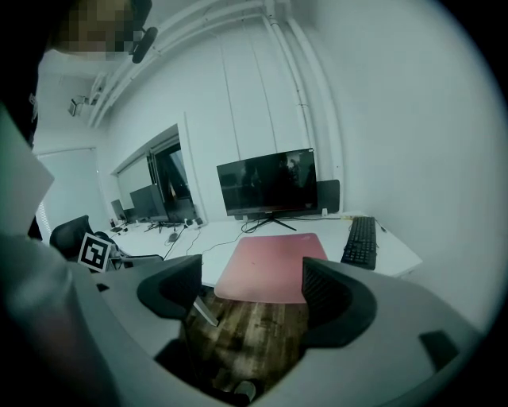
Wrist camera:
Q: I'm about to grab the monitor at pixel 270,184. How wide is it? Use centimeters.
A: The monitor at pixel 270,184: about 36.2 centimeters.
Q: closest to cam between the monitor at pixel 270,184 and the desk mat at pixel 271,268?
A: Going with the desk mat.
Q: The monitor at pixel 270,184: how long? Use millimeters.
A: About 615 millimeters.
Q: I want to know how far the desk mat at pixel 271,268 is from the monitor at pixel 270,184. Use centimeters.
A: Somewhere around 47.2 centimeters.
